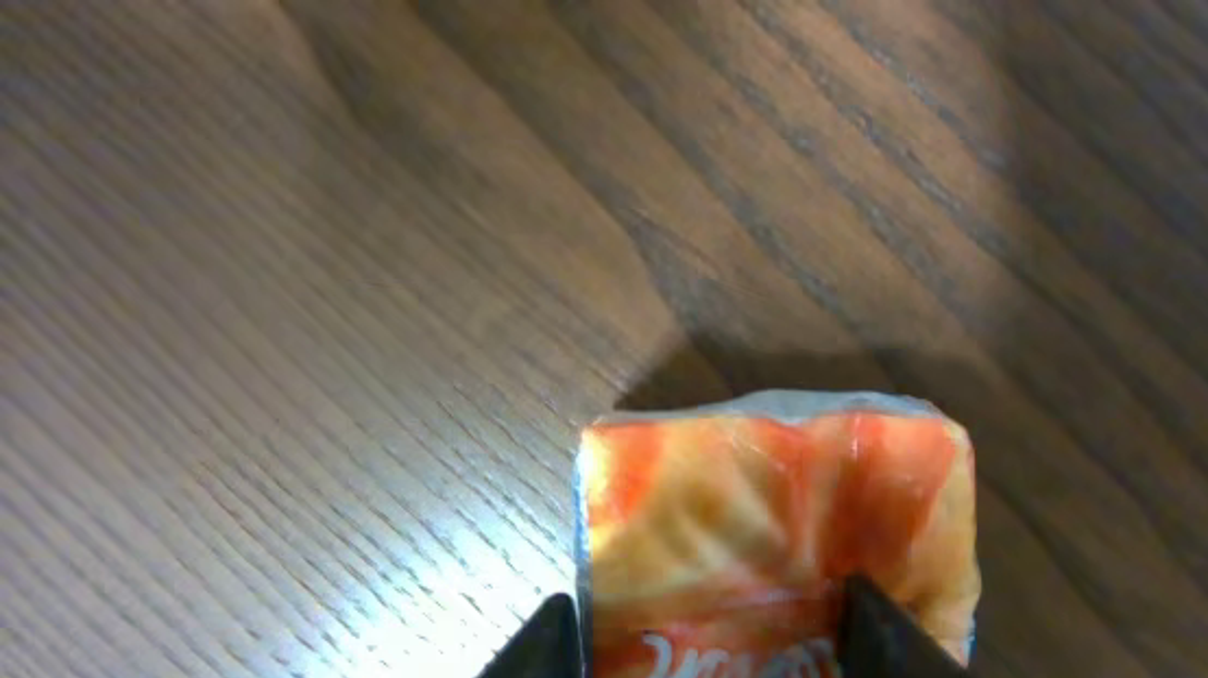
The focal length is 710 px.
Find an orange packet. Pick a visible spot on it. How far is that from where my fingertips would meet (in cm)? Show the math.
Where the fingertips would meet: at (689, 649), depth ≈ 9.5 cm
Orange packet: at (764, 493), depth ≈ 8.3 cm
Forward = object depth - fingertip depth = 8.3 - 9.5 = -1.2 cm
Right of the fingertips ≈ 0.9 cm
Down from the fingertips ≈ -2.3 cm
Total distance = sqrt(forward^2 + right^2 + down^2) = sqrt((-1.2)^2 + 0.9^2 + (-2.3)^2) = 2.7 cm
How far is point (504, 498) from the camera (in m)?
0.12
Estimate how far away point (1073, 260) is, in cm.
11.2
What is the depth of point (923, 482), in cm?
8.7
